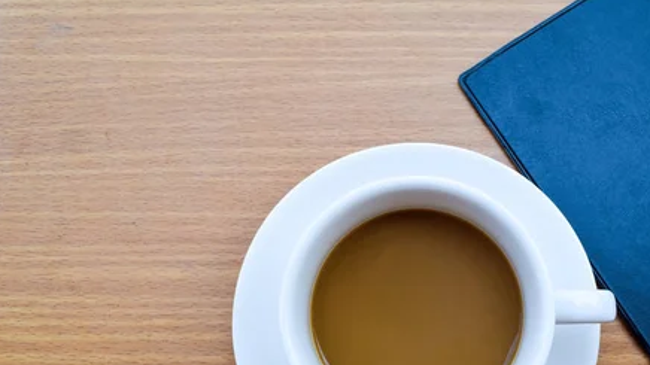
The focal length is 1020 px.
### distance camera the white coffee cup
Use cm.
Looking through the camera, the white coffee cup is about 39.1 cm away.

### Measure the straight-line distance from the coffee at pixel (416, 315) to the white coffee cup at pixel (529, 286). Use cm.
The white coffee cup at pixel (529, 286) lies at a distance from the coffee at pixel (416, 315) of about 5.3 cm.

